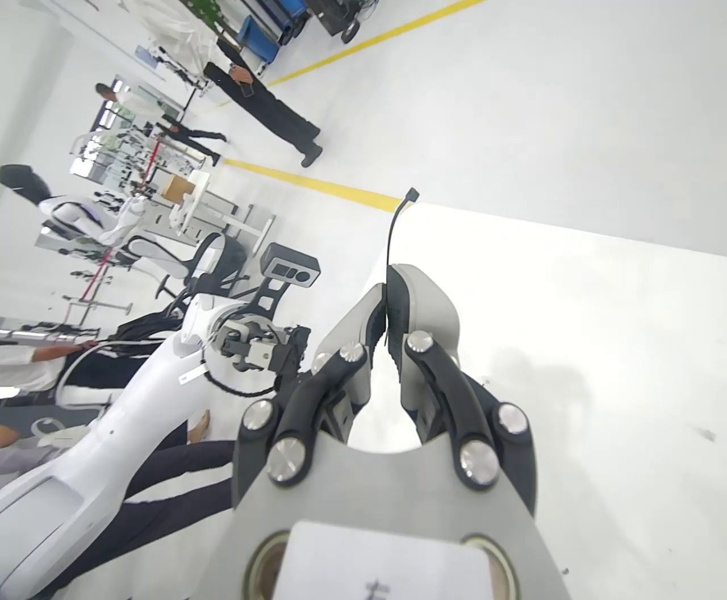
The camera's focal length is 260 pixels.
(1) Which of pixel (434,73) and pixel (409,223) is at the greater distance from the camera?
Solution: Pixel (434,73)
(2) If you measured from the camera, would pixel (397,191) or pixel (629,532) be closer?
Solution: Pixel (629,532)
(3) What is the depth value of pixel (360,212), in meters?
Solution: 1.82m
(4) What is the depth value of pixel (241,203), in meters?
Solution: 3.40m
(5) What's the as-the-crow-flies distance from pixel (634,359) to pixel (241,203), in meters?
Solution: 3.99m
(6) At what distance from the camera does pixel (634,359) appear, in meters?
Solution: 0.29m
